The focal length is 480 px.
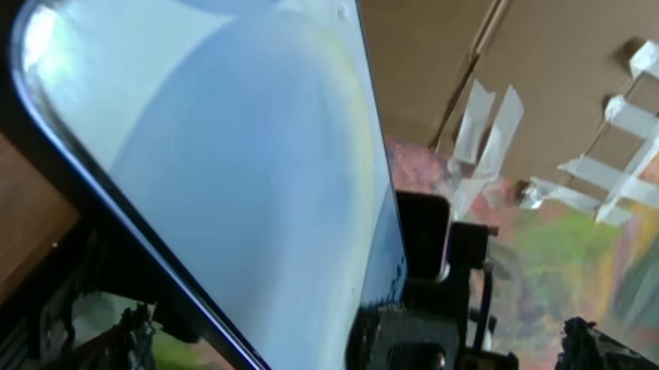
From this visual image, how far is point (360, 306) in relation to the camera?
0.471 feet

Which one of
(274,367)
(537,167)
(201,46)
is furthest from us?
(537,167)

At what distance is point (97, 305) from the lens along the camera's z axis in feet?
1.54

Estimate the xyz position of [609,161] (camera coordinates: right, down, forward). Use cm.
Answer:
(58.7, -5.0, 97.2)

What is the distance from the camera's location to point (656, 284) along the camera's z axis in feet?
3.79

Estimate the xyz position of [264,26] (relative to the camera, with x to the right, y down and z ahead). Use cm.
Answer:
(-1.1, -2.7, 8.4)

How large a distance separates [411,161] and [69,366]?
38.93 inches

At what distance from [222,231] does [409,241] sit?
0.16 meters

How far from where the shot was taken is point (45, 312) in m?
0.40

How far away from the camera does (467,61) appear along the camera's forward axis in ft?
2.92

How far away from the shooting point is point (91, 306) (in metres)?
0.46

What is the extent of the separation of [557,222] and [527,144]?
229 millimetres

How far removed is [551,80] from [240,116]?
939mm

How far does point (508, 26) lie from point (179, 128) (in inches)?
35.18

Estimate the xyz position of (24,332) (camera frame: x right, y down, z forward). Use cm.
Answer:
(-23.1, 11.2, 38.3)

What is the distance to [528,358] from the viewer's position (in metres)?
1.35

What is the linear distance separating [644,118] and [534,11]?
327mm

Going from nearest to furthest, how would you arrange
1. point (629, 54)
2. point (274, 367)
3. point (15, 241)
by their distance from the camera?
1. point (274, 367)
2. point (15, 241)
3. point (629, 54)

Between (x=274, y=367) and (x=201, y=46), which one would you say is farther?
(x=274, y=367)

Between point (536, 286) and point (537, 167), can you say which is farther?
point (536, 286)

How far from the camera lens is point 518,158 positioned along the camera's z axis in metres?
0.99

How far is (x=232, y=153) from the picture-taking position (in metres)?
0.08
